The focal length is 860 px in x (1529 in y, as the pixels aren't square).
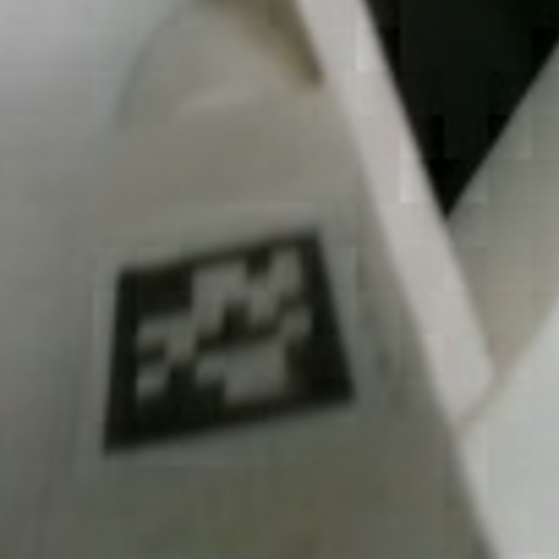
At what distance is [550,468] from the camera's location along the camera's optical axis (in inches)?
4.76

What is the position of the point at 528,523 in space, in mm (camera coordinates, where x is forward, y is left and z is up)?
(123, -34, -19)

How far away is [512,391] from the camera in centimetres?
11.8

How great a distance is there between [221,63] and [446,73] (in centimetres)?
3.6

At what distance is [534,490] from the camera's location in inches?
4.79

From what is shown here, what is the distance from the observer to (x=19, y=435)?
0.141 m

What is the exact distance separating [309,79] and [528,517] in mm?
45

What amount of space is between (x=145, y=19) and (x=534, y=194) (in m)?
0.058

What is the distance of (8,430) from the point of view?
0.462 ft

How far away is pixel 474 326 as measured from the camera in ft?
0.394

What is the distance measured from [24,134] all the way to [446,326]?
0.065 meters

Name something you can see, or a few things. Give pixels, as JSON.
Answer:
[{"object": "black-and-white square tag", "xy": [232, 342]}]

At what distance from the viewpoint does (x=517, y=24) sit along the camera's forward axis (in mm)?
136

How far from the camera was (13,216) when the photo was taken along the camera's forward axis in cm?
13.3

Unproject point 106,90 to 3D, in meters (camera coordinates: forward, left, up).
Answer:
(0.130, 0.026, 0.016)
